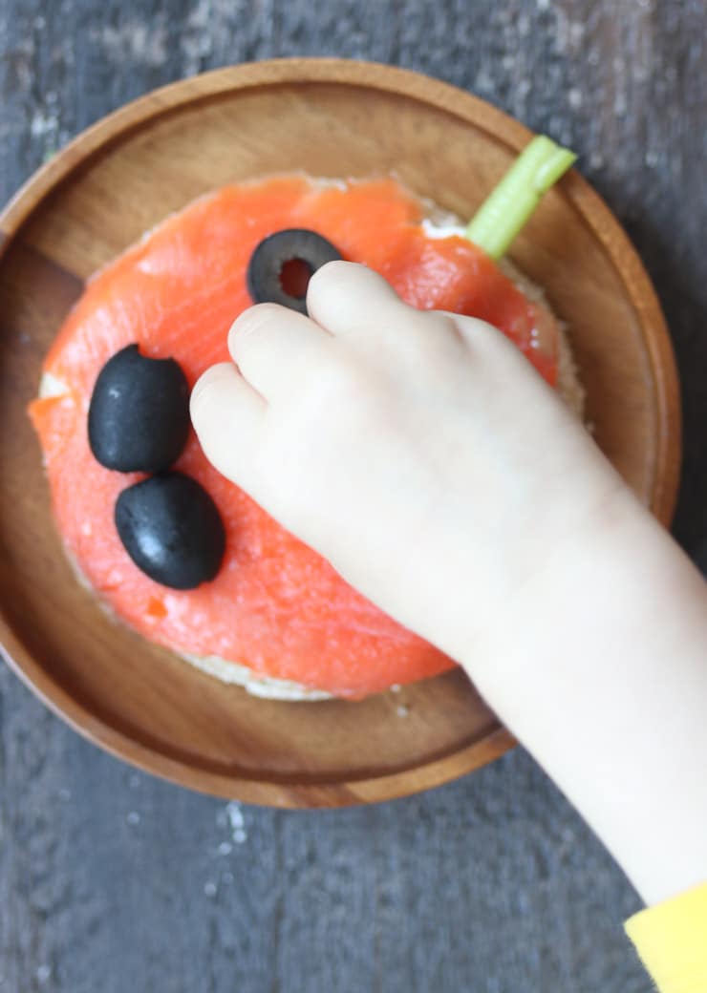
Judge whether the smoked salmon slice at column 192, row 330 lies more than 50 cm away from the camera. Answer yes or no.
No
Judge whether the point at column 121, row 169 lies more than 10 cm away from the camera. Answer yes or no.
Yes
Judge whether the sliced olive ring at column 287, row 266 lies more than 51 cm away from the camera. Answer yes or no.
No
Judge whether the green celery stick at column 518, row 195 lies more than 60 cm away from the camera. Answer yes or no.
No
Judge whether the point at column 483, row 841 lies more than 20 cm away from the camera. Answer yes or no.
Yes
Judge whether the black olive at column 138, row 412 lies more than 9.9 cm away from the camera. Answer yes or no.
Yes
